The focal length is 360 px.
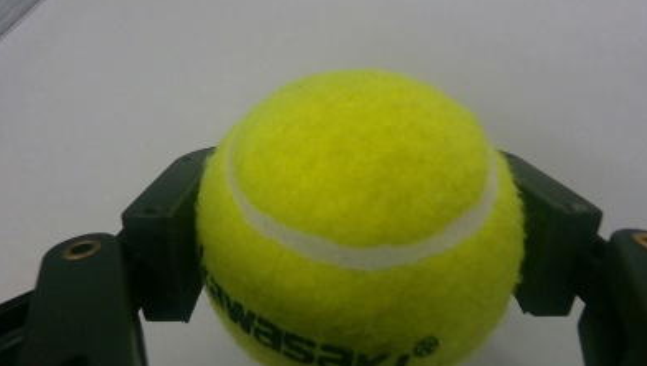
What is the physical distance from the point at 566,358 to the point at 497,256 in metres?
0.095

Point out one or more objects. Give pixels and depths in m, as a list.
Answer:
- ball (357, 228): 0.059 m

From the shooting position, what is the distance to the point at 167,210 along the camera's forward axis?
0.073m

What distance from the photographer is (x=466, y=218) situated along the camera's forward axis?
64mm

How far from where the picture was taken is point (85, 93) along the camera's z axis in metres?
0.224

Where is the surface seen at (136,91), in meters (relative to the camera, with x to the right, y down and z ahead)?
(-0.115, -0.056, 0.216)

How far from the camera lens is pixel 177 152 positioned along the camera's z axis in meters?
0.193

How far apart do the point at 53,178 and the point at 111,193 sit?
43 millimetres

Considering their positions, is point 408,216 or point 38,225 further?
point 38,225

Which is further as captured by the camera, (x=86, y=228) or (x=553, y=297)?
(x=86, y=228)

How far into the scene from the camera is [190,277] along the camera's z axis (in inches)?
3.16

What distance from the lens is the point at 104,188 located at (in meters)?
0.193

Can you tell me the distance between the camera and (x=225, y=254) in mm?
65

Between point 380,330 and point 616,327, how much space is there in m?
0.044

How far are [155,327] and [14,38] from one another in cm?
25.5

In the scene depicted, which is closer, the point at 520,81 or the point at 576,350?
the point at 576,350

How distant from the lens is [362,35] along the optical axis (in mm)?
197

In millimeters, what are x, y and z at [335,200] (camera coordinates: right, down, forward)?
(2, 3, 60)
